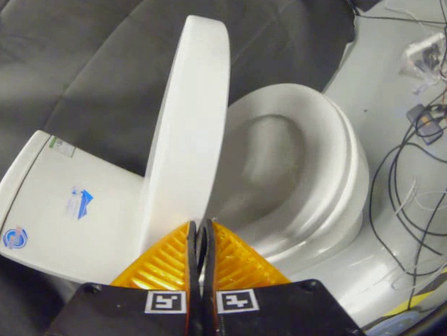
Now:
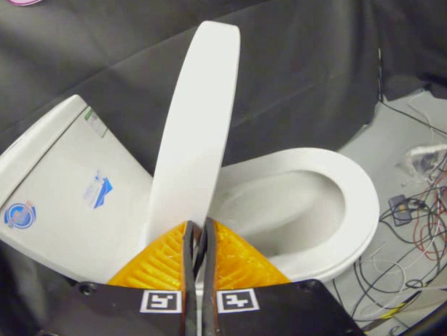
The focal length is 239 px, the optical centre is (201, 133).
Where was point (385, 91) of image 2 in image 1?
[357, 3]
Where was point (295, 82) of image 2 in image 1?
[247, 33]
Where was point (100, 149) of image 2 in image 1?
[71, 167]
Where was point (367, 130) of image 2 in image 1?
[354, 48]
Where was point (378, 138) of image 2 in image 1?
[369, 52]
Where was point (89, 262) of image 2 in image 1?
[89, 266]
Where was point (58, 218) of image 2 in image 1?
[47, 234]
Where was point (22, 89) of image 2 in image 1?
[10, 139]
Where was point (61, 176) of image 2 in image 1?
[40, 199]
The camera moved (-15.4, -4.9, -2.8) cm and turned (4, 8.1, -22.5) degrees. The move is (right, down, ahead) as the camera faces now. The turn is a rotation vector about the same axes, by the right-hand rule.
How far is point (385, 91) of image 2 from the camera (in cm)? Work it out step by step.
Match in image 1: (357, 3)
Lens distortion: too large to triangulate
Depth ~ 96.3 cm
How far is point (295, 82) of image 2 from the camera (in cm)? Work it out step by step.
Match in image 1: (247, 33)
Lens distortion: too large to triangulate
Depth ~ 74.7 cm
